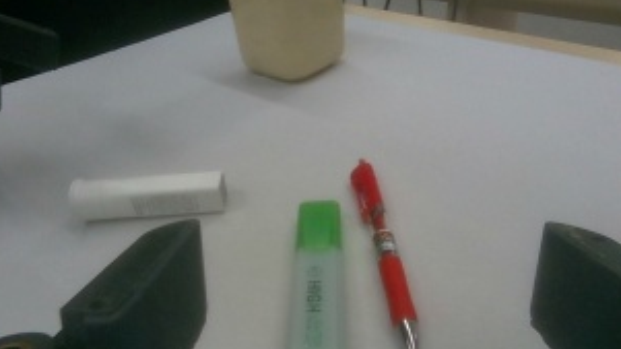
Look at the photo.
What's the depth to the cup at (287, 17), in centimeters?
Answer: Looks like 37.8 centimeters.
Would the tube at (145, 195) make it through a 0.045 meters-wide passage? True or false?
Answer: True
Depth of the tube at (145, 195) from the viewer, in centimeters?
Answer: Roughly 26.4 centimeters from the viewpoint.
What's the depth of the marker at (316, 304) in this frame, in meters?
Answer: It's about 0.196 meters away.
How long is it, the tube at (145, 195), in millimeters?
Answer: About 92 millimeters.
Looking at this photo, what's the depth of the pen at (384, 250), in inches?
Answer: Around 8.9 inches.
